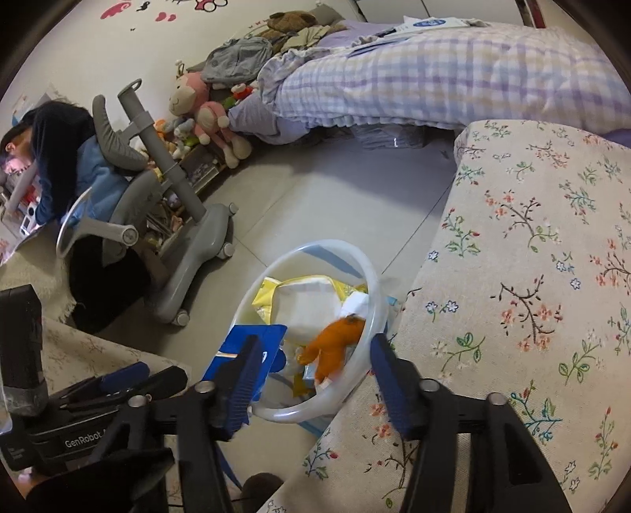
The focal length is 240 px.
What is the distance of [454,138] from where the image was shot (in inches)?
27.01

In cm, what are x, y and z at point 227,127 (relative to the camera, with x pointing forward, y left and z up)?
(113.0, 51.3, 85.7)

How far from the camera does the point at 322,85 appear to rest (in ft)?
1.738

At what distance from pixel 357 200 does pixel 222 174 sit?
114.6cm

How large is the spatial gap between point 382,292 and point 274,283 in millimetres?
126

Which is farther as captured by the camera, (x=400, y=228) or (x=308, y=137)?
(x=308, y=137)

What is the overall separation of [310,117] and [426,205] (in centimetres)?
48.2

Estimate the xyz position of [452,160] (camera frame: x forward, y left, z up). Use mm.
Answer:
(639, -439, 383)

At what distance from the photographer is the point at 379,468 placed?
114mm

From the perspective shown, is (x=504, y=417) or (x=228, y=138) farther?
(x=228, y=138)

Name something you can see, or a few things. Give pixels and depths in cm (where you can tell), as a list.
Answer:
- floral-covered seat (532, 257)
- orange peel (335, 343): 18.9 cm
- bin (312, 247): 26.2 cm
- box (274, 334)
- seated person (59, 158)

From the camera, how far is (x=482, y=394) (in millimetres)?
108

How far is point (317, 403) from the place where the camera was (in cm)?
15.3

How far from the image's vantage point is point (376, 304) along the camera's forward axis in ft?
0.558

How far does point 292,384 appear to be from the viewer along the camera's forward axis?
285mm

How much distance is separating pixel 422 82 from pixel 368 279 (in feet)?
1.435

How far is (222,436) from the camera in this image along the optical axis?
2.37 inches
